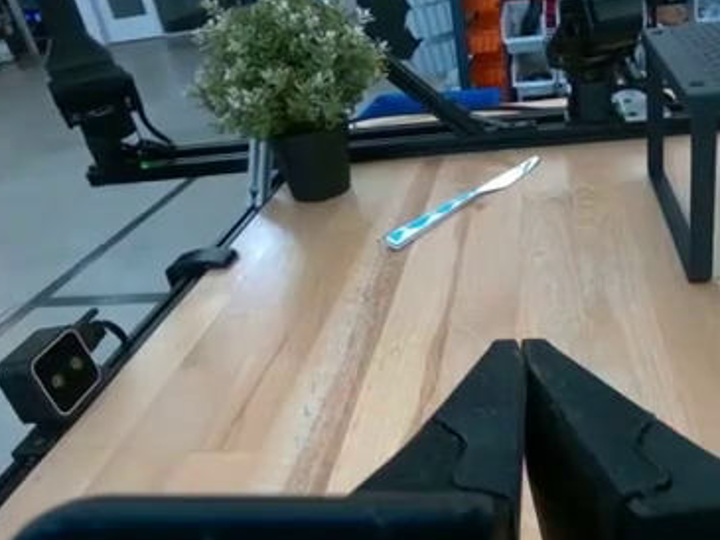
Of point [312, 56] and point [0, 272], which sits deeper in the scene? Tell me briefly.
point [0, 272]
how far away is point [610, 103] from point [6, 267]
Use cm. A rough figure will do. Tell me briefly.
roughly 289 cm
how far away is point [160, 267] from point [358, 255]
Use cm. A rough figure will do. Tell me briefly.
About 224 cm apart.
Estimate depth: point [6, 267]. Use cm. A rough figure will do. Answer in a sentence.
Its depth is about 296 cm.
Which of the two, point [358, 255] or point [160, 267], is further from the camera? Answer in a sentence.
It would be point [160, 267].
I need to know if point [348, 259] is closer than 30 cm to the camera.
no
